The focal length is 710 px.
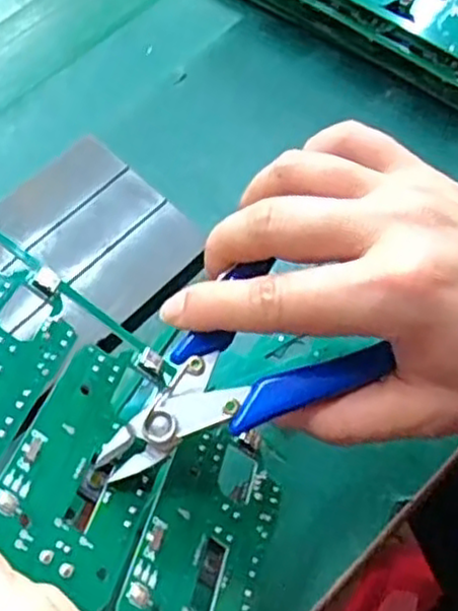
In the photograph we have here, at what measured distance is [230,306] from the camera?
0.752 ft

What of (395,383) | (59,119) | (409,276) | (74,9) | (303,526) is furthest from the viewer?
(74,9)

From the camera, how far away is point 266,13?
0.425 metres

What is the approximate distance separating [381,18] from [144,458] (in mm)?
267

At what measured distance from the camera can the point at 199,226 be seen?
361mm

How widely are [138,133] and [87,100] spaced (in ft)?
0.134

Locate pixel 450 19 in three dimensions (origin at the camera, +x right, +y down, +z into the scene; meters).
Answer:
(0.113, -0.146, 0.361)

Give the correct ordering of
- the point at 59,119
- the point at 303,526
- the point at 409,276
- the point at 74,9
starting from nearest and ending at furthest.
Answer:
the point at 409,276
the point at 303,526
the point at 59,119
the point at 74,9

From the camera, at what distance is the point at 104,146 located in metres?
0.379

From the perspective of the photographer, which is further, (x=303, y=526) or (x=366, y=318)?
(x=303, y=526)

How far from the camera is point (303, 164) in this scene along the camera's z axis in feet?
0.769

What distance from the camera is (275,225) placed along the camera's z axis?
223 millimetres

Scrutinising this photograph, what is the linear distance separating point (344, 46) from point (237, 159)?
9.4 cm

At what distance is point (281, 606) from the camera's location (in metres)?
0.298

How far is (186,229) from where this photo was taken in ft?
1.176

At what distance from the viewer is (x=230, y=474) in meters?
0.280

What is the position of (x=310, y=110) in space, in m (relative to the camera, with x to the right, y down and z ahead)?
(0.047, -0.113, 0.407)

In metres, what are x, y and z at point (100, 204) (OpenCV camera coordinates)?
(-0.066, -0.052, 0.363)

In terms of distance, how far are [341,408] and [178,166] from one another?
19.2 centimetres

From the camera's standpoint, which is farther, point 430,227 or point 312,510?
point 312,510

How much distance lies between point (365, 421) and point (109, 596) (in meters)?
0.094

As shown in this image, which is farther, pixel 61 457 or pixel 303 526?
pixel 303 526

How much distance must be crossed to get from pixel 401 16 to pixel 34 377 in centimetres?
26.7
